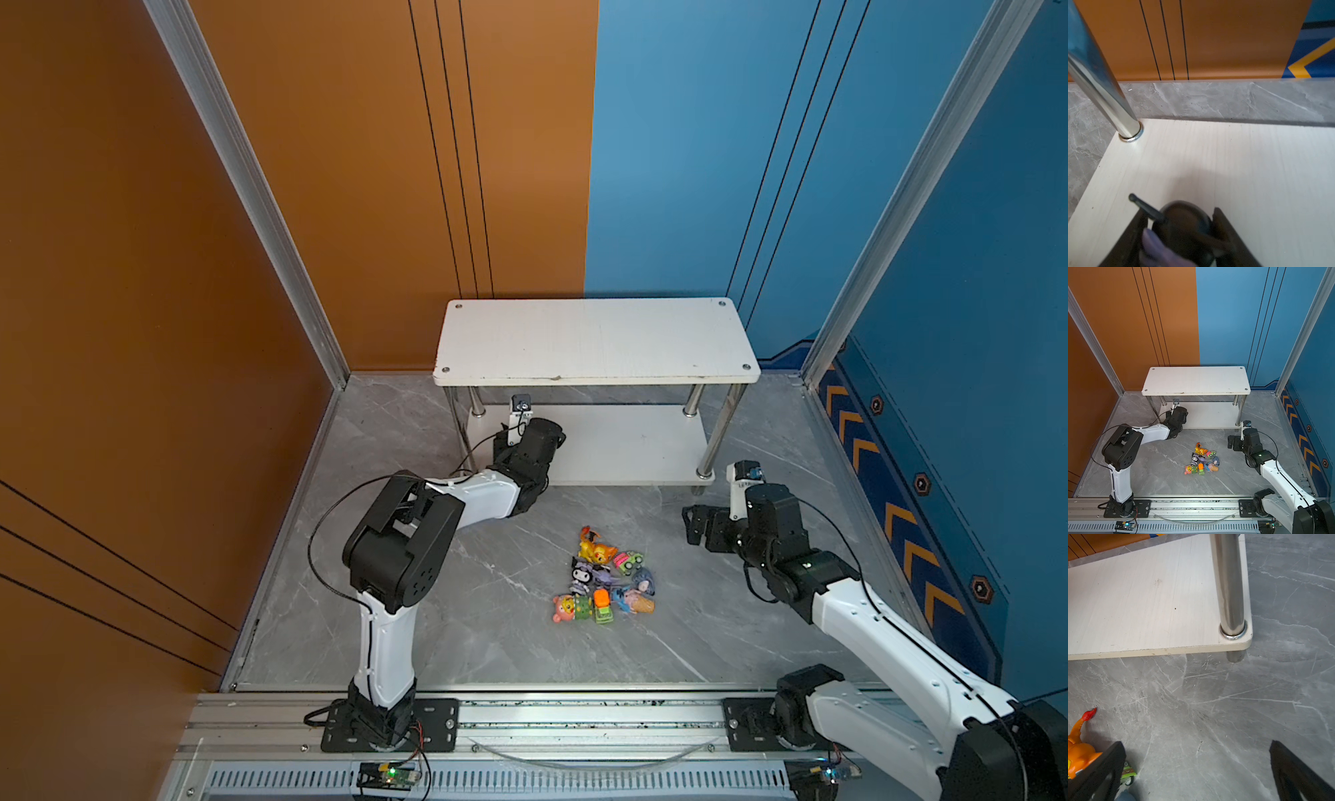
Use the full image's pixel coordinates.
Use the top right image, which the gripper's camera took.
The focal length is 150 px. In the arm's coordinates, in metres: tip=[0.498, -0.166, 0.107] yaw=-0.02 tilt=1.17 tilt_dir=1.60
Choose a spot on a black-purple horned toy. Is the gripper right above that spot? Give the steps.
Black-purple horned toy: at (1184, 221)
Going straight down, the gripper lands at: (1180, 215)
Error right in the picture ≈ 0.004 m
Error up in the picture ≈ -0.008 m
Picture right, in the arm's axes = (cos(yaw), sin(yaw)) = (cos(-0.02), sin(-0.02)) = (1.000, -0.020)
Picture up, in the arm's axes = (-sin(yaw), cos(yaw)) = (0.020, 1.000)
Move = error right · picture right + error up · picture up = 0.004 · (1.000, -0.020) + (-0.008) · (0.020, 1.000) = (0.004, -0.008) m
Target = tip + move = (0.498, -0.166) + (0.004, -0.008) = (0.502, -0.174) m
Distance to move = √(0.004² + (-0.008)²) = 0.009 m
Lined up (within 0.02 m)? 0.009 < 0.02, so yes
